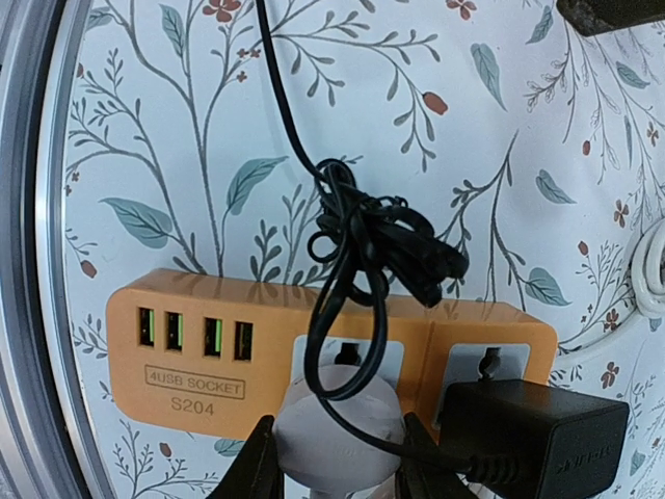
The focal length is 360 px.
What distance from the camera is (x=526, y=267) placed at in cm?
14.0

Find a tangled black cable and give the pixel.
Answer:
[374, 244]

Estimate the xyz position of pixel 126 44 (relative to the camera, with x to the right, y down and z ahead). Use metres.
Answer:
(-0.087, -0.086, 0.115)

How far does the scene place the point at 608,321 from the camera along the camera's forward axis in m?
0.150

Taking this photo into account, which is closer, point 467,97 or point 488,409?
point 488,409

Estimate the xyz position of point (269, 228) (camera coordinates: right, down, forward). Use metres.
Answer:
(-0.024, -0.007, 0.128)

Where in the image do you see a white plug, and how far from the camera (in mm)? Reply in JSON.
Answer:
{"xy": [338, 431], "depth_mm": 79}

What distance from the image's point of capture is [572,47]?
0.134 metres

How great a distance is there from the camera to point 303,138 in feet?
0.415

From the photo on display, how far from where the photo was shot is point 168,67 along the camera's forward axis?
118 millimetres

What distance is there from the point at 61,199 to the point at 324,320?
4.84 inches

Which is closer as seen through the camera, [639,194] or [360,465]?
[360,465]

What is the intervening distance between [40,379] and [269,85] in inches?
7.34

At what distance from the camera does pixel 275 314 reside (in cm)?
10.1

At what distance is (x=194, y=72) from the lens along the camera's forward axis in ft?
0.392

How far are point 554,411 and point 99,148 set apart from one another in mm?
175

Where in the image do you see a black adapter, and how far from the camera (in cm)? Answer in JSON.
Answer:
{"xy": [535, 426], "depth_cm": 6.5}

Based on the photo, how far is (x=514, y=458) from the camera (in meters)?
0.066

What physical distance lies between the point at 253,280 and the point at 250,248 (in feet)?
0.038

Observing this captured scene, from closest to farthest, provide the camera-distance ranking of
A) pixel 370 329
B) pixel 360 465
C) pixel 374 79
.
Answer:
pixel 360 465 < pixel 370 329 < pixel 374 79
